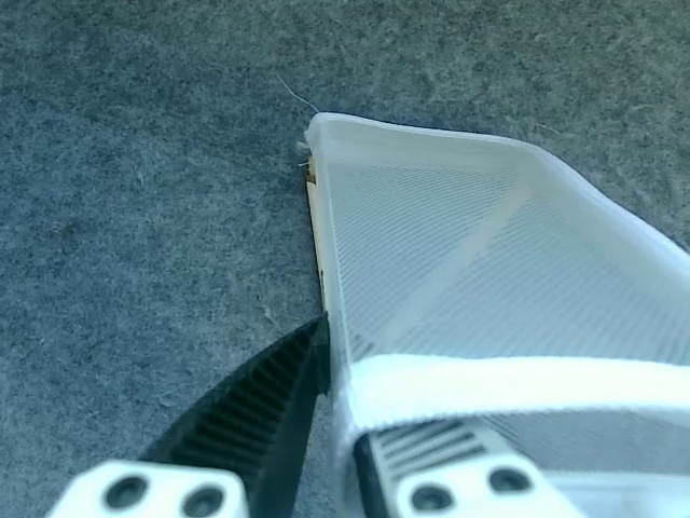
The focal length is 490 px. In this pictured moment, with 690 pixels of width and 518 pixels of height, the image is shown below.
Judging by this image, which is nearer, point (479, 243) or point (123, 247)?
point (479, 243)

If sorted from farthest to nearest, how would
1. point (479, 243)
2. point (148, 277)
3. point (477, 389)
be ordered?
point (148, 277) > point (479, 243) > point (477, 389)

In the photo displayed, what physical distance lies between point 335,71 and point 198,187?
105 mm

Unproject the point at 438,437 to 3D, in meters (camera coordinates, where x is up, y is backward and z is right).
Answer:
(-0.030, -0.084, 0.016)

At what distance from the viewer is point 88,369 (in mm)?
282

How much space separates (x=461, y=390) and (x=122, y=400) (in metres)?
0.249

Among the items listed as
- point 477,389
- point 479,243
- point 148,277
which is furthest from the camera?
point 148,277

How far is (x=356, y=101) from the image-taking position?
288 mm

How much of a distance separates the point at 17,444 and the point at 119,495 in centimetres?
27.0

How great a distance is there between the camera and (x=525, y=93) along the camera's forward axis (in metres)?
0.290

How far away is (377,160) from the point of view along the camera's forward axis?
25.2cm

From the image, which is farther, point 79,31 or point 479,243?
point 79,31

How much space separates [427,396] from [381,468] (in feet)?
0.061

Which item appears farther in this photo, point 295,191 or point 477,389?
point 295,191

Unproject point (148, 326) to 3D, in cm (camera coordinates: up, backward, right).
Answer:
(-3.7, -28.3, -11.5)

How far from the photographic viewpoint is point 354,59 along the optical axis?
11.35 inches

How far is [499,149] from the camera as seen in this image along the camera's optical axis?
10.81 inches

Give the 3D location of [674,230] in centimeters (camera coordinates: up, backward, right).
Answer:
(1.9, -28.9, 19.5)

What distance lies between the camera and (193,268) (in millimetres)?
284

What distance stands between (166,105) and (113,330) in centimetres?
13.5

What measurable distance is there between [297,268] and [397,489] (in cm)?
21.7

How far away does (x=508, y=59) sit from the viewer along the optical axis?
29.0 cm

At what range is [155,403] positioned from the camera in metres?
0.282
